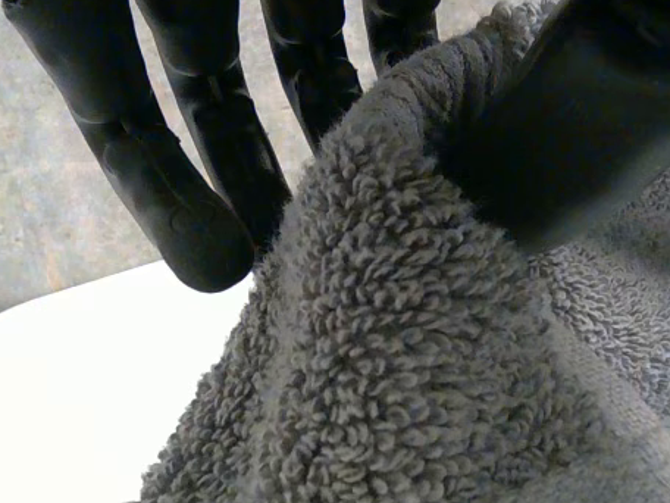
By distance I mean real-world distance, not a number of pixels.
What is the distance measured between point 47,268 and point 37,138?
0.138 meters

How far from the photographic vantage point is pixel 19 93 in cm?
60.8

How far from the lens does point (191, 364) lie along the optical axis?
42.0cm

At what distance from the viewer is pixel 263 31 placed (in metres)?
0.627

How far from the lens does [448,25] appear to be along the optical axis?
653mm

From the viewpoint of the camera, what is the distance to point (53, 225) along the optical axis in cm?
64.3

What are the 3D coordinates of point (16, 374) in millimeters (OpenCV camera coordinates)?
(-259, 101, 483)

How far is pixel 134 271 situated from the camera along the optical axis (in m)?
0.656

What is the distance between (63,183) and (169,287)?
176mm

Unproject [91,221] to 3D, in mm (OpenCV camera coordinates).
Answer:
(-263, -32, 648)

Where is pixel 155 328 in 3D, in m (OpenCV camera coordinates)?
(-0.150, 0.065, 0.490)

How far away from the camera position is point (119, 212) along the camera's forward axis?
650 mm

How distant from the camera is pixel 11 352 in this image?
0.530 meters

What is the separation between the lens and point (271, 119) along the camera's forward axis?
651 mm
